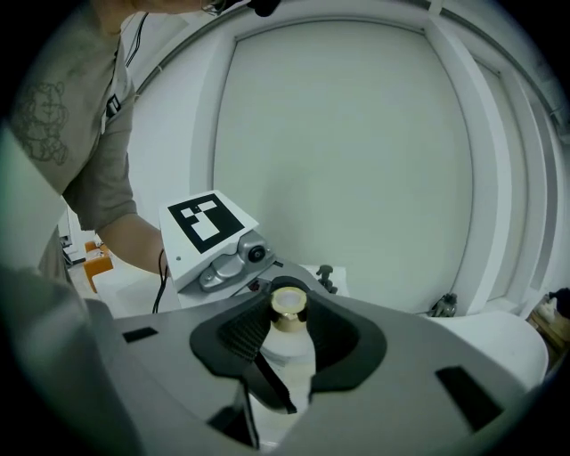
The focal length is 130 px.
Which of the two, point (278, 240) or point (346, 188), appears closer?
point (346, 188)

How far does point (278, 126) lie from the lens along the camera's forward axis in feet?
1.917

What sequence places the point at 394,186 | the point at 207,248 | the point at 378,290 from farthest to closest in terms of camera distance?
1. the point at 378,290
2. the point at 394,186
3. the point at 207,248

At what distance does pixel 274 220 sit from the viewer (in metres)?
0.675

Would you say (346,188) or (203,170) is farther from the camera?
(203,170)

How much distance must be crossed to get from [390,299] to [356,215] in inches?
21.53

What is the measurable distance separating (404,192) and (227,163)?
930 mm

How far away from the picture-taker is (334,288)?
357mm

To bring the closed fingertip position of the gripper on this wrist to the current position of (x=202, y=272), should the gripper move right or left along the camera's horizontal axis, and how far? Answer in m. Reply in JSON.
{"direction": "left", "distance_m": 0.069}

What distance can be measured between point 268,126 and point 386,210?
27.83 inches

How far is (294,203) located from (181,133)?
79.5cm

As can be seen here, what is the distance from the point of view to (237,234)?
5.16 inches

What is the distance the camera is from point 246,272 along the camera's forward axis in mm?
131

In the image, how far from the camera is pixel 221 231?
127 mm

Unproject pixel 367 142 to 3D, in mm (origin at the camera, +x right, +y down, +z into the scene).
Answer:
(362, -378, 498)

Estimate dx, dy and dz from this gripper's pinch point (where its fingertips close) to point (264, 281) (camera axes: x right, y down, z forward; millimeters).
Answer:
(-17, 6, 29)

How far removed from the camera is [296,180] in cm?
61.2

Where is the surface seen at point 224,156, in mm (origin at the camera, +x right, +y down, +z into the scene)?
(-363, -410, 692)

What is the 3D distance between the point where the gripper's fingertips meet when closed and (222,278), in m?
0.051

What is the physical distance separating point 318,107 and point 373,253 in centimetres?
76.1

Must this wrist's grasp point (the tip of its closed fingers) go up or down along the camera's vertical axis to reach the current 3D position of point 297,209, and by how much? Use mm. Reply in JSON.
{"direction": "up", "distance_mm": 133}

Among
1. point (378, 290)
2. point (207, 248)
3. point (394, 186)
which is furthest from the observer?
point (378, 290)

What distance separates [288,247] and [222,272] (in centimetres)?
58.0

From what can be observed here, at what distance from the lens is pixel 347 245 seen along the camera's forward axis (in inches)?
23.93

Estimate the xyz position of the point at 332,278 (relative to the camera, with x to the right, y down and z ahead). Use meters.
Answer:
(0.172, 0.196, 0.476)

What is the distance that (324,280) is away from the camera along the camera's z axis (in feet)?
1.136
